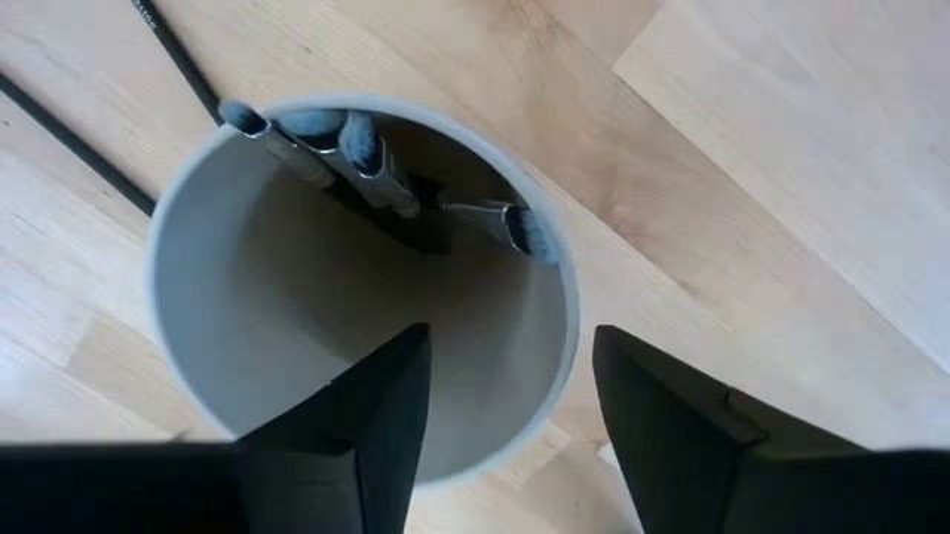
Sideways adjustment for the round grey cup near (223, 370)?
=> 67 millimeters left
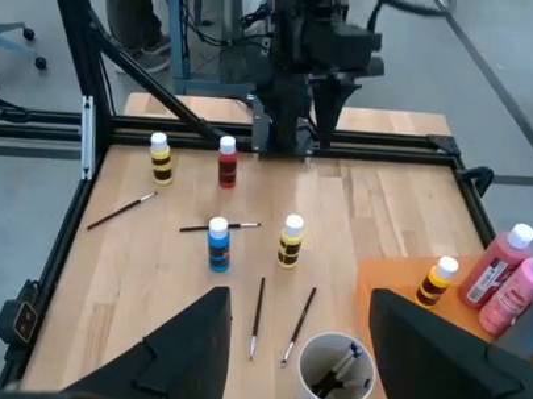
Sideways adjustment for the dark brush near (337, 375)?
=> 76 millimeters right
